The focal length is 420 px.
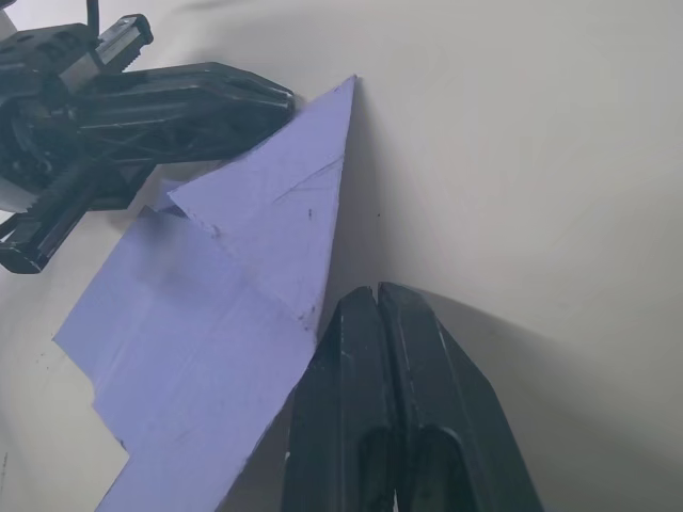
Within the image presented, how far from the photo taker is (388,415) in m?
0.060

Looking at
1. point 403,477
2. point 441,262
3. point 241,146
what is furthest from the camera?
point 241,146

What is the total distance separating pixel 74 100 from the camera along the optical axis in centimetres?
13.6

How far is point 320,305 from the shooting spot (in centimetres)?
8.8

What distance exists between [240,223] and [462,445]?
0.082m

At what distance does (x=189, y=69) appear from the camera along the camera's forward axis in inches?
5.35

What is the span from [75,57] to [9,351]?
0.516ft

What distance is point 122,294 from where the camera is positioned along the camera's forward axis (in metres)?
0.165

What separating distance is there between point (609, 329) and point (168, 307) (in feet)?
0.431

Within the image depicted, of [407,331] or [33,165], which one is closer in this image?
[407,331]

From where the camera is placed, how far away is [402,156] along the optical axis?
11.3cm

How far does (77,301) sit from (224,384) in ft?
0.377

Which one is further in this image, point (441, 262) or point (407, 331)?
point (441, 262)

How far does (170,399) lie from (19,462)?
10.2cm

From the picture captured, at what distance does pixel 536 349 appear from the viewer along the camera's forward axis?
8.4 cm

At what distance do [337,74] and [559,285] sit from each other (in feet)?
0.319

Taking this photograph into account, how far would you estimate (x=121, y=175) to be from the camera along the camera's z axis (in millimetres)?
148

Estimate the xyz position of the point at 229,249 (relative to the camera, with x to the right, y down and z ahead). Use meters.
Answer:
(-0.030, -0.001, 0.112)

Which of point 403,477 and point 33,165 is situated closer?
point 403,477

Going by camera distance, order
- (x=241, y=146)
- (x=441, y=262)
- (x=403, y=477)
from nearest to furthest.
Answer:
(x=403, y=477), (x=441, y=262), (x=241, y=146)

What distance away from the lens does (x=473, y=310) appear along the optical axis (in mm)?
93

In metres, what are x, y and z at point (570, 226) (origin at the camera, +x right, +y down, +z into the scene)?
(0.048, -0.006, 0.087)

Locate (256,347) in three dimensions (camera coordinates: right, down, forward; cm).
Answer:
(-2.2, 2.5, 11.0)
